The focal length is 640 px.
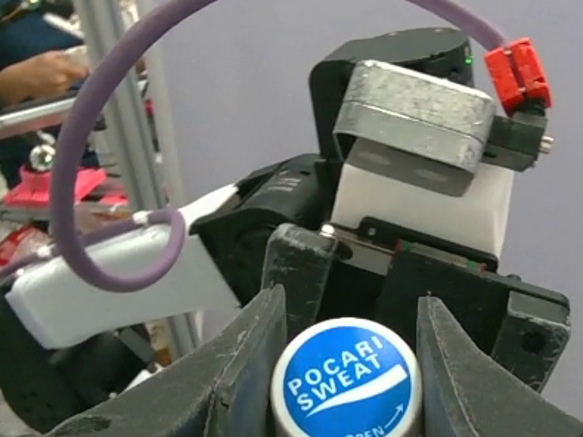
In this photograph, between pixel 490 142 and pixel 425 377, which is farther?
pixel 490 142

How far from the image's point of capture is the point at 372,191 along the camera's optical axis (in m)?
0.21

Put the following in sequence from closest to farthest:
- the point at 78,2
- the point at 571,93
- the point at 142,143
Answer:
the point at 571,93 → the point at 78,2 → the point at 142,143

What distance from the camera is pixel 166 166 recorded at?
75.6cm

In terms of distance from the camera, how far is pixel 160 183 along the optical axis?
0.74m

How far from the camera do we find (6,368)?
0.46 metres

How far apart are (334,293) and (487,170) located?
6.8 cm

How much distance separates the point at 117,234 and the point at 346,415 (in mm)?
289

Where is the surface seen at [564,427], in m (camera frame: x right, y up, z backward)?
(0.032, -0.025, -0.071)

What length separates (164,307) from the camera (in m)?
0.39

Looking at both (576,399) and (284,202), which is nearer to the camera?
(284,202)

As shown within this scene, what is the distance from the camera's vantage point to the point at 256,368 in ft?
0.36

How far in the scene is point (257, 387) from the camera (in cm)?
11.1

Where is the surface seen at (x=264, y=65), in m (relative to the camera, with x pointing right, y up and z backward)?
(-0.025, 0.156, -0.665)

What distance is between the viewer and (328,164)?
29.8 cm

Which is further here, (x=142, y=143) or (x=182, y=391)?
(x=142, y=143)

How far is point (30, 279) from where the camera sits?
42.4cm

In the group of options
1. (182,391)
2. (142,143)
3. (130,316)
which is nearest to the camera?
(182,391)

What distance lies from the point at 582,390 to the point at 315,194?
547mm

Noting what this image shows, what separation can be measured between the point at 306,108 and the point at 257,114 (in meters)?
0.06

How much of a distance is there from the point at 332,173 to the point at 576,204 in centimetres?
40.6

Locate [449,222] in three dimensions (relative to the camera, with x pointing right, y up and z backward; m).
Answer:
(0.053, -0.001, -0.208)

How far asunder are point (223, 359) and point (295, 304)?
0.358 feet
